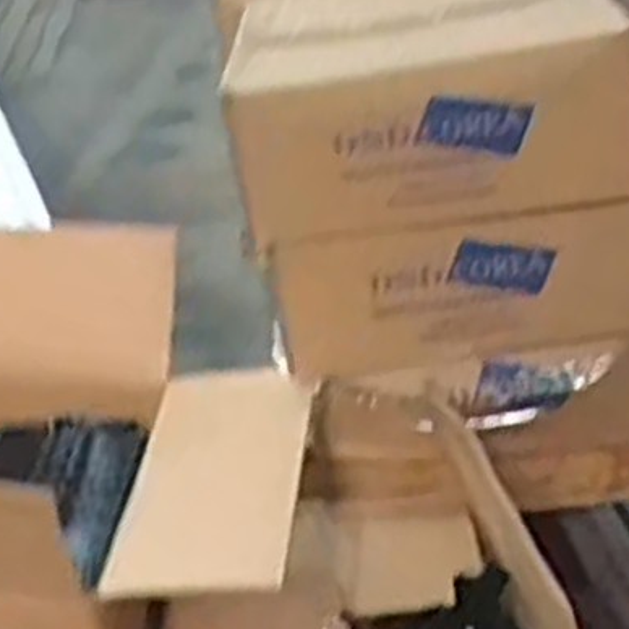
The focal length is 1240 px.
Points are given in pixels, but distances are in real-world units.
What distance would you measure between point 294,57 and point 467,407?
1.088ft

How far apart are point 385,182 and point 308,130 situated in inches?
2.94

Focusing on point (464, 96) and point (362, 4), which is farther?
point (362, 4)

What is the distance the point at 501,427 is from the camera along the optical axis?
3.534ft

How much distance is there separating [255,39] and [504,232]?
0.27m

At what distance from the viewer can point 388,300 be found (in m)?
1.04

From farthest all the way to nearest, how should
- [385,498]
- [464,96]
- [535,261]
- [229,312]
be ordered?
[229,312] > [385,498] > [535,261] > [464,96]

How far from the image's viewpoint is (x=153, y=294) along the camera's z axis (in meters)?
1.11

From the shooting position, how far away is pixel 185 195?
1.74m

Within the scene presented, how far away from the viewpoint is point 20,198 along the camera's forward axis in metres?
1.65

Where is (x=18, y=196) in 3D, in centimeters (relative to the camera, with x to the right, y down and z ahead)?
(-40.3, -16.0, 165.3)

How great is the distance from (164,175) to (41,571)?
3.177 ft

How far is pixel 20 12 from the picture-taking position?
8.512ft

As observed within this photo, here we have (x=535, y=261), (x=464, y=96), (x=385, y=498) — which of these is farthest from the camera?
(x=385, y=498)

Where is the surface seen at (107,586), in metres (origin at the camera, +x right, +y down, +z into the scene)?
(-0.178, 0.233, 1.065)

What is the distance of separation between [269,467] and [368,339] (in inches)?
5.52

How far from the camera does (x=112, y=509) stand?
105.5 centimetres

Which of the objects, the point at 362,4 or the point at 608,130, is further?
the point at 362,4

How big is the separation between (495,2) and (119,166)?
0.96m

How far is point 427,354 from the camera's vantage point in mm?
1073

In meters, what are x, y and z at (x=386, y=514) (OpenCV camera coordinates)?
(0.063, 0.179, 1.128)

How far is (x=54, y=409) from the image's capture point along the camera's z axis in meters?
1.19

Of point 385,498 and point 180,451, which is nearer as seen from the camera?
point 180,451
